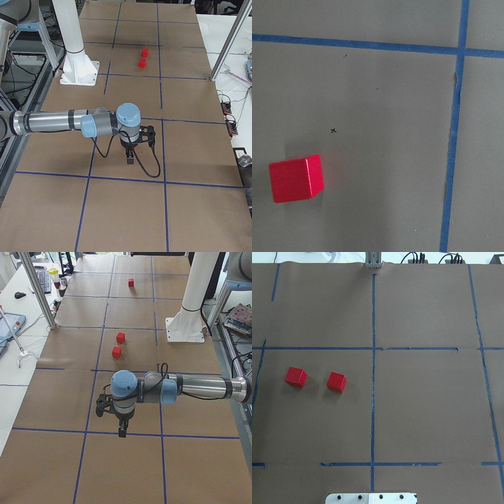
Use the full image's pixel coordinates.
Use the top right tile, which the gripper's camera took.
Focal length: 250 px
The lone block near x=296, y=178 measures 6.6 cm across.
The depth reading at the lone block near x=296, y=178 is 30.1 cm.
